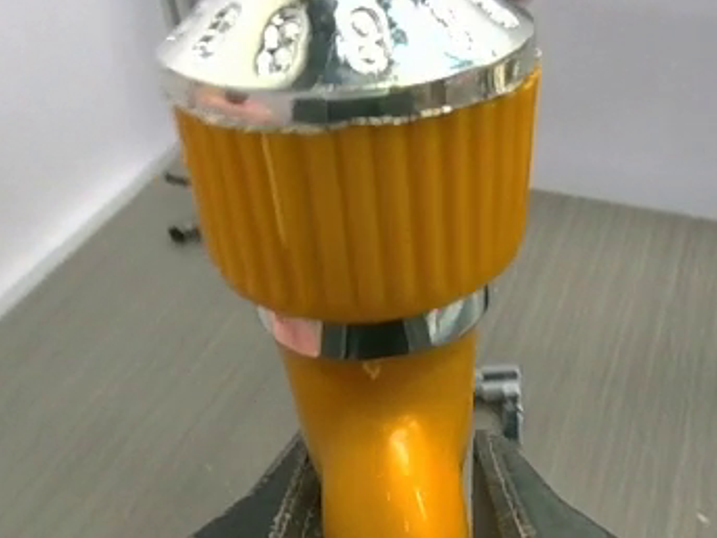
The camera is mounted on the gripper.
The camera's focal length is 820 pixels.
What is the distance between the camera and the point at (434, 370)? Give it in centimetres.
10.1

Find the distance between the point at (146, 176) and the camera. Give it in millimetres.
935

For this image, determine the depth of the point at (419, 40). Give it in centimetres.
8.1

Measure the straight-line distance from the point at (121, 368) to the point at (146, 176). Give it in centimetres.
31.7

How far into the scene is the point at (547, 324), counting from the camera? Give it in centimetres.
67.3

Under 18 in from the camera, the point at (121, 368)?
no

